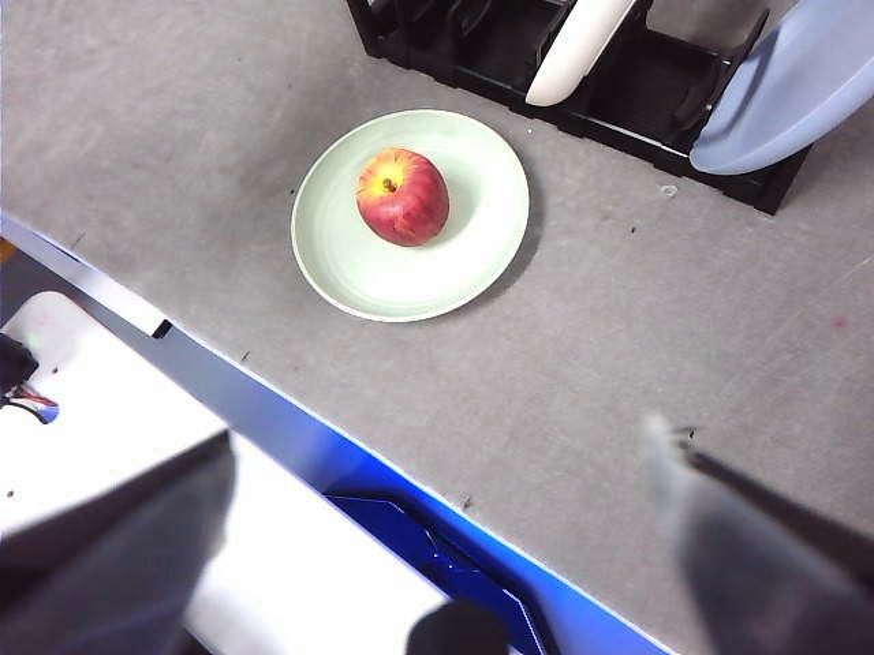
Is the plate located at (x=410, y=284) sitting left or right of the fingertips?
Pretty sure it's left.
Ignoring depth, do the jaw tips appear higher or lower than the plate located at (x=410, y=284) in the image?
In the image, the jaw tips appear lower than the plate located at (x=410, y=284).
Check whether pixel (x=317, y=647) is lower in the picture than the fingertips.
Yes.
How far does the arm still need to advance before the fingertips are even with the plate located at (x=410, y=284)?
Roughly 36.7 centimetres ahead of the tips.
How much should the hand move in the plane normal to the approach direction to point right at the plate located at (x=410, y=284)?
It's 3.0 centimetres to the left and 7.8 centimetres down.
